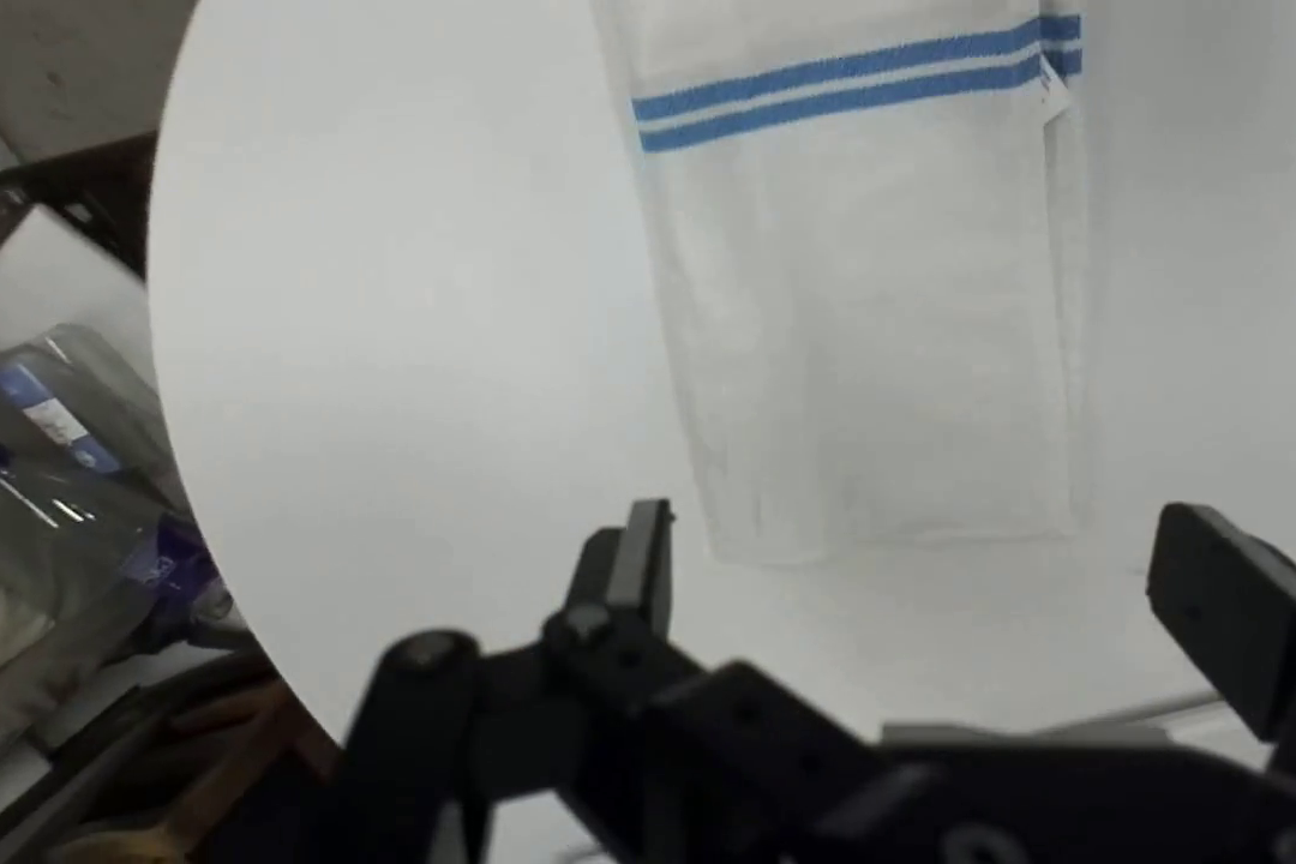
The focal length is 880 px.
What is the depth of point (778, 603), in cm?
54.7
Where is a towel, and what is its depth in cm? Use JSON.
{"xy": [856, 154], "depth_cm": 42.2}
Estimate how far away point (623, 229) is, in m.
0.462
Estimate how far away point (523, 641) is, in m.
0.604
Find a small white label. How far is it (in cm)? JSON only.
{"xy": [1054, 91], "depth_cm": 39.3}
